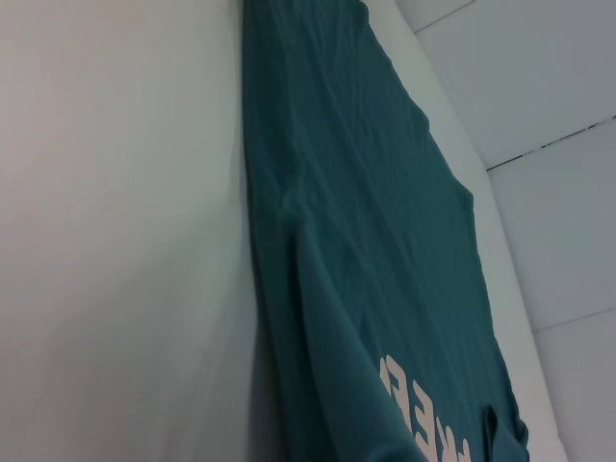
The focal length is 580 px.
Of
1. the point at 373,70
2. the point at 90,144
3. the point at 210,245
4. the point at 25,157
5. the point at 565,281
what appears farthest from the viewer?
the point at 565,281

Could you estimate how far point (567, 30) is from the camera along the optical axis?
3.329ft

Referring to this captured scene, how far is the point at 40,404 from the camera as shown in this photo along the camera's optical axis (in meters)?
0.159

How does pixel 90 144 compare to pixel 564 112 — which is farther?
pixel 564 112

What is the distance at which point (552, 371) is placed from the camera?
98.1 centimetres

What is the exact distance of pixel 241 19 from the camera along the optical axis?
37.1cm

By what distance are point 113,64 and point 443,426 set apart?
1.112 feet

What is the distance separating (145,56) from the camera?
10.30 inches

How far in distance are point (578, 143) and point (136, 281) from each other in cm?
115.2

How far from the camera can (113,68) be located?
0.238 metres

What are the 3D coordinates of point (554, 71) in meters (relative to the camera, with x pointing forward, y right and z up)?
(1.076, 0.459, 0.298)

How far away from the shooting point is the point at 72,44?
0.221 metres

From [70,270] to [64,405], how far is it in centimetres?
4.1

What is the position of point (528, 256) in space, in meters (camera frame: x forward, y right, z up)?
(1.110, 0.427, -0.040)

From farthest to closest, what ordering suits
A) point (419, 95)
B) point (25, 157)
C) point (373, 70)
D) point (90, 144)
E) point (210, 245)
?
point (419, 95) → point (373, 70) → point (210, 245) → point (90, 144) → point (25, 157)

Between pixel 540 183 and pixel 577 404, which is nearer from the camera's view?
pixel 577 404

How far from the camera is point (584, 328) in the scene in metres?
0.988

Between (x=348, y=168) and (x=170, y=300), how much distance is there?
0.259 m

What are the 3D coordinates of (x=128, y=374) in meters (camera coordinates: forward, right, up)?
(0.189, -0.055, -0.045)

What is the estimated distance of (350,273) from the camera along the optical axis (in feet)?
1.131

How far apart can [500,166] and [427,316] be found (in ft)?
2.774

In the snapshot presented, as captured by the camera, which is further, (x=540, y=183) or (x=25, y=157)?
(x=540, y=183)

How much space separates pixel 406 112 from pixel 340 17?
6.56 inches
